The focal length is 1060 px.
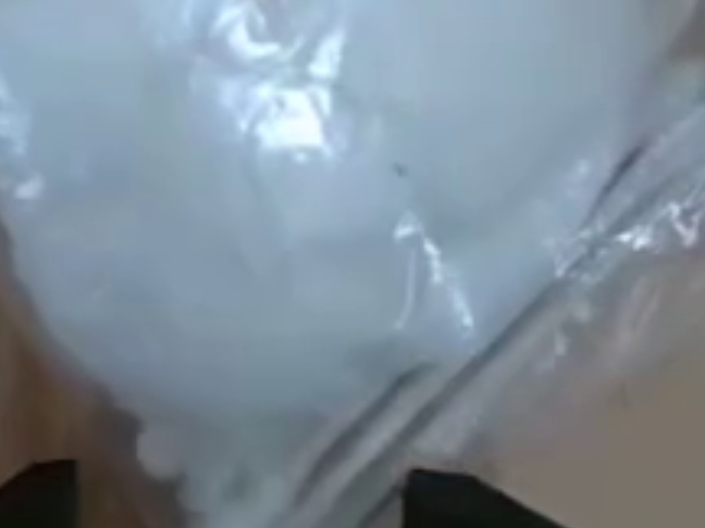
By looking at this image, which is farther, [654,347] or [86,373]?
[654,347]

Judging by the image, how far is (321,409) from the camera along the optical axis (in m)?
0.09

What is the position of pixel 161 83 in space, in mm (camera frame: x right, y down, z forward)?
(-15, -14, 81)

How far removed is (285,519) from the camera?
0.09 metres

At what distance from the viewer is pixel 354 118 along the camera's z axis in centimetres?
8.5

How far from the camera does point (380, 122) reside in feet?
0.28

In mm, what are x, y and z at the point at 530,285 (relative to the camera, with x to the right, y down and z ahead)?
(15, 2, 100)

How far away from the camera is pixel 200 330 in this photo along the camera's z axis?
83mm

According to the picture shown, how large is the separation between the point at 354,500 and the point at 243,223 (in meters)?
0.03

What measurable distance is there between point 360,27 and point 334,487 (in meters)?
0.04

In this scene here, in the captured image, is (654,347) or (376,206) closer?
(376,206)

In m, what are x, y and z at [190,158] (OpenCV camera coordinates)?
(-0.013, -0.008, 0.082)

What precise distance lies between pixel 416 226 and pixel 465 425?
2.6 centimetres

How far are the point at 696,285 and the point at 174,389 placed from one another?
0.210ft

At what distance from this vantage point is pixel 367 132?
8.6cm

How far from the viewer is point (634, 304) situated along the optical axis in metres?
0.12

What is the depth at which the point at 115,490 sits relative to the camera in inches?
4.06

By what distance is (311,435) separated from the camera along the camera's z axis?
0.299 feet

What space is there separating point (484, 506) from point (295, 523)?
1.7 cm

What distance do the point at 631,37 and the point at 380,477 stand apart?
1.79 inches

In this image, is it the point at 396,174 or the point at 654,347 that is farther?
the point at 654,347
